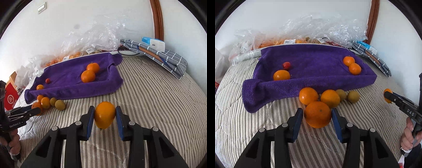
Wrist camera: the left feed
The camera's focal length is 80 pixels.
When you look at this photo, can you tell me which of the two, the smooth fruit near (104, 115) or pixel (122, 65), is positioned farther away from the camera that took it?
pixel (122, 65)

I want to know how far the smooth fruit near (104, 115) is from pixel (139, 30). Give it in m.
0.572 m

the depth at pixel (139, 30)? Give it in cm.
40.5 cm

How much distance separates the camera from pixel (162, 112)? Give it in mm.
126 mm

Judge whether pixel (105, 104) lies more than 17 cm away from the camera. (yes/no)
no

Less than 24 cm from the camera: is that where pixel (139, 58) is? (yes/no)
no

